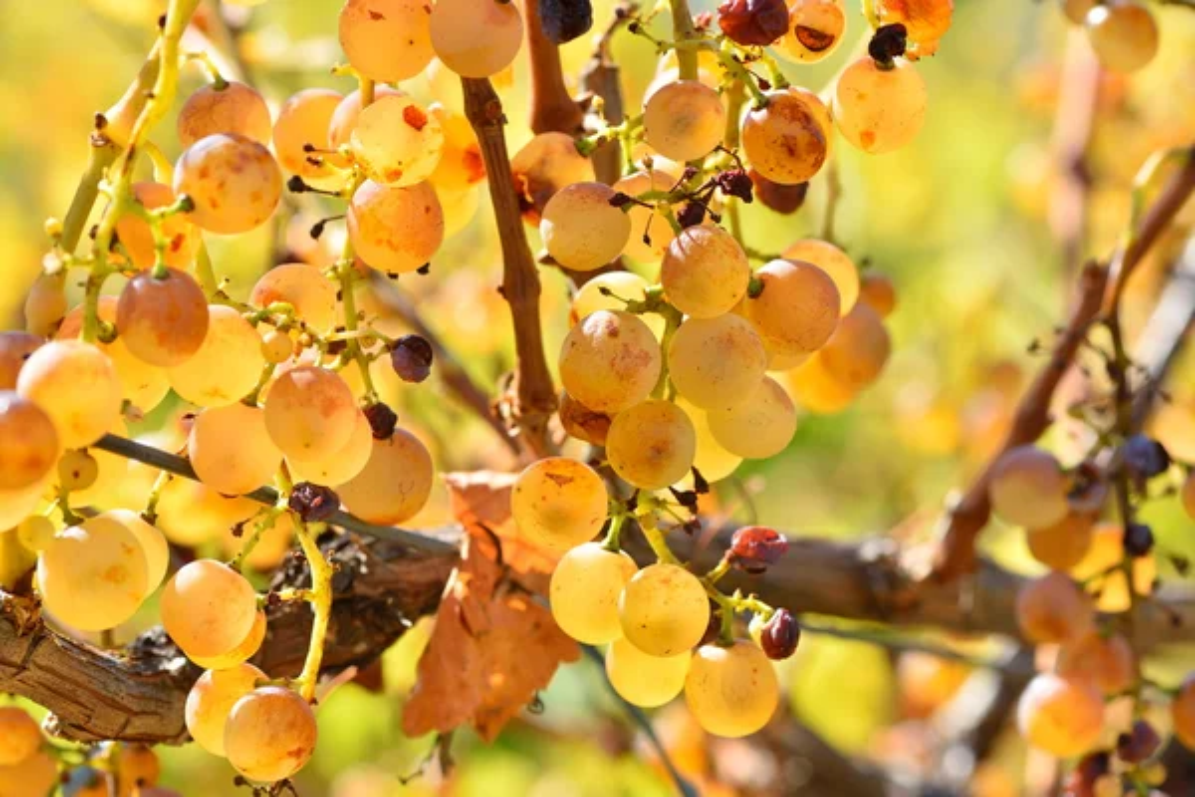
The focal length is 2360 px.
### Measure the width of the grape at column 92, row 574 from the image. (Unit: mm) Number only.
15

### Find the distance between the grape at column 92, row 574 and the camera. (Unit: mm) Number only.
313

